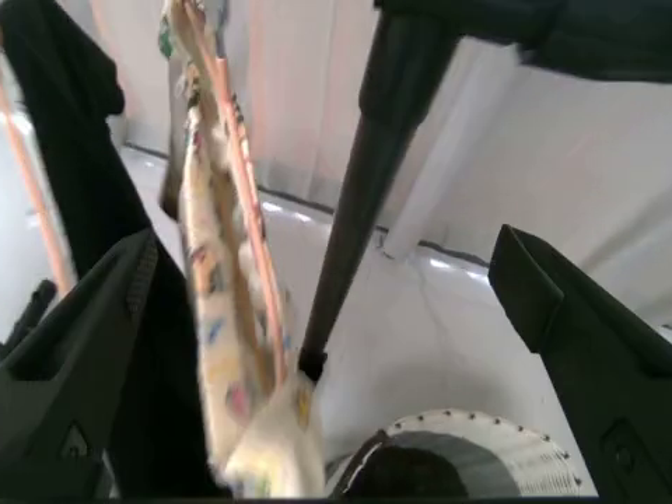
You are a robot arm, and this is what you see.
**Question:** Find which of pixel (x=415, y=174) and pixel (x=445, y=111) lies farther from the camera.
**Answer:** pixel (x=415, y=174)

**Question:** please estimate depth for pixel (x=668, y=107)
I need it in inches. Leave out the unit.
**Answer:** 32.1

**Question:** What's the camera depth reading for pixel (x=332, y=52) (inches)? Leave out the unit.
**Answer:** 38.0

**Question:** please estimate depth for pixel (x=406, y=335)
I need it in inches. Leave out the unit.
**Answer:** 49.5

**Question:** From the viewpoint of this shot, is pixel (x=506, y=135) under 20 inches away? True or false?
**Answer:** False.

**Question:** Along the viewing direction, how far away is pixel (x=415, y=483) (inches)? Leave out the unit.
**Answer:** 39.0

